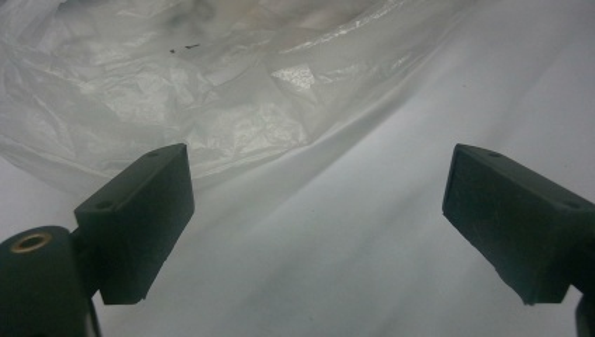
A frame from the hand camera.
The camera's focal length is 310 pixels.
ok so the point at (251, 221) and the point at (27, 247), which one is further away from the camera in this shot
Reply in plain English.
Looks like the point at (251, 221).
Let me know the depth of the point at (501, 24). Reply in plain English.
0.253 metres or so.
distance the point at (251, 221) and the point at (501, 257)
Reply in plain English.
About 0.103 metres, straight-line.
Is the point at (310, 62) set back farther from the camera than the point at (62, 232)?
yes
